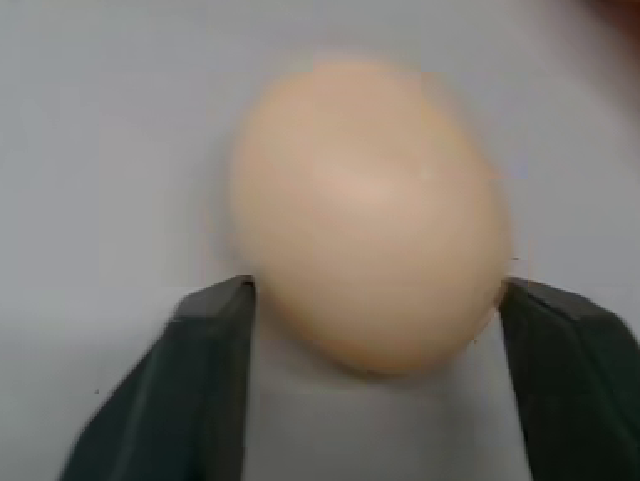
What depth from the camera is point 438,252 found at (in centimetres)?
9.1

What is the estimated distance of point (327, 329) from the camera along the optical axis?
3.82 inches

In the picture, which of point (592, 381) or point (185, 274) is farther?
point (185, 274)

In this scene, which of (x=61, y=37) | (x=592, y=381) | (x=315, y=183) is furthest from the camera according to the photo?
(x=61, y=37)

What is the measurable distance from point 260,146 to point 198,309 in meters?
0.028

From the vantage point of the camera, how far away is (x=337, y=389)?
0.324 feet

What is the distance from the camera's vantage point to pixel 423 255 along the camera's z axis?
9.1 centimetres

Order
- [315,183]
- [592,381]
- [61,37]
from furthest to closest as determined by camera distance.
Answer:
[61,37], [315,183], [592,381]

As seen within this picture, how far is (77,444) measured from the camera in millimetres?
70

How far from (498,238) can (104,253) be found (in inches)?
2.41

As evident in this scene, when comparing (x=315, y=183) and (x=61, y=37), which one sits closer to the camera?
(x=315, y=183)

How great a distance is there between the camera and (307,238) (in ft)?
0.311

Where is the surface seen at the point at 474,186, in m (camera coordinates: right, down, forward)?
(0.023, -0.008, 0.098)

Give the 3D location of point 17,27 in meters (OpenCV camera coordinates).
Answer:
(-0.057, -0.040, 0.124)

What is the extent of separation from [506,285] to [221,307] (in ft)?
0.144

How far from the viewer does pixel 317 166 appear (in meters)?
0.095

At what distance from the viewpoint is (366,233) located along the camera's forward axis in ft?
0.299

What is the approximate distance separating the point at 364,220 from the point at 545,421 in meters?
0.035

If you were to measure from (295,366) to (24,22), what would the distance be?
8.3 cm

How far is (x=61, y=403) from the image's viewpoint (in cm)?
9.4

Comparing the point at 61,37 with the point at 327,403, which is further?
the point at 61,37

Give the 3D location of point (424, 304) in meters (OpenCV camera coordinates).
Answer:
(0.015, 0.009, 0.092)
